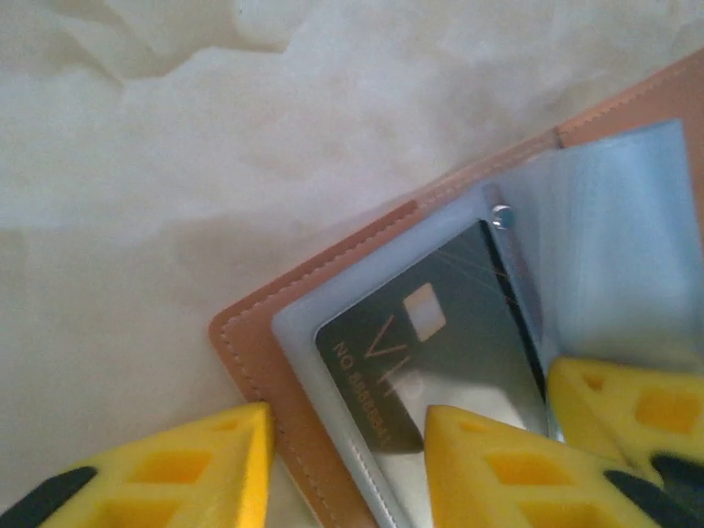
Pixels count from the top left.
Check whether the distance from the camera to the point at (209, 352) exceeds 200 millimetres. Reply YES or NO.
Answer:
NO
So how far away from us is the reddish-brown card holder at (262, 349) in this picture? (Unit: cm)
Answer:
9.2 centimetres
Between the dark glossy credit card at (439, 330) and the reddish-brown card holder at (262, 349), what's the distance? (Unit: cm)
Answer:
4.1 centimetres
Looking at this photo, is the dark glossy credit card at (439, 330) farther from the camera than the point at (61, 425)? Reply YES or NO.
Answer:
YES
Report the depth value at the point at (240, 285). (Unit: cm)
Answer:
9.3 centimetres
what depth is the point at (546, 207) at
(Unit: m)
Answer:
0.105 metres
